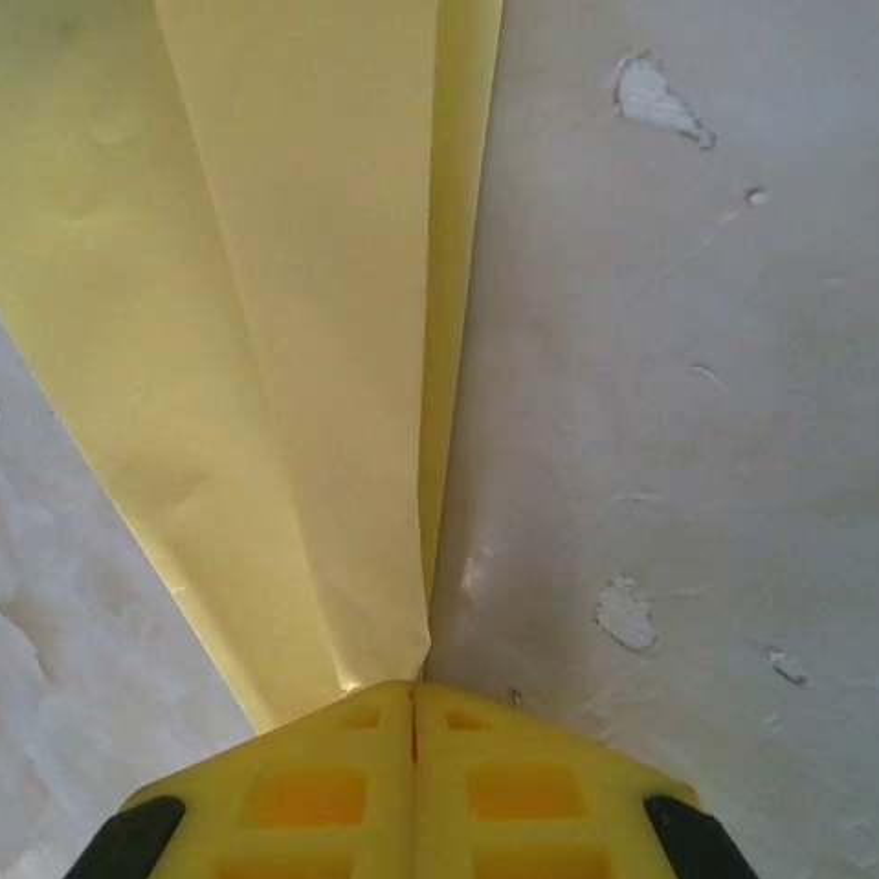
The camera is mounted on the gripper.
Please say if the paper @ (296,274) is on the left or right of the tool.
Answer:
From what I can see, left.
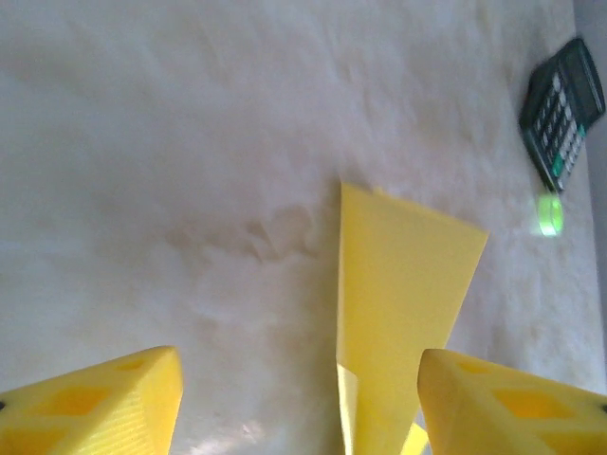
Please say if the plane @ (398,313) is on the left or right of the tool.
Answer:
From what I can see, right.
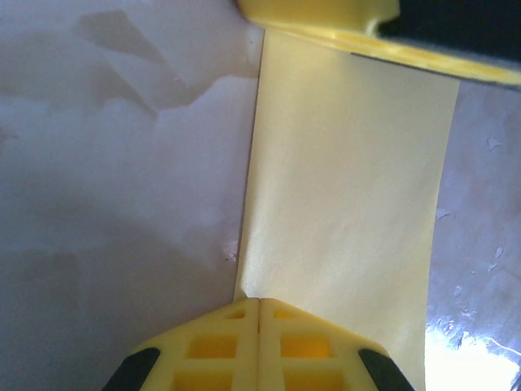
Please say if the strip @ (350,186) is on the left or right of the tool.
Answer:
From what I can see, right.
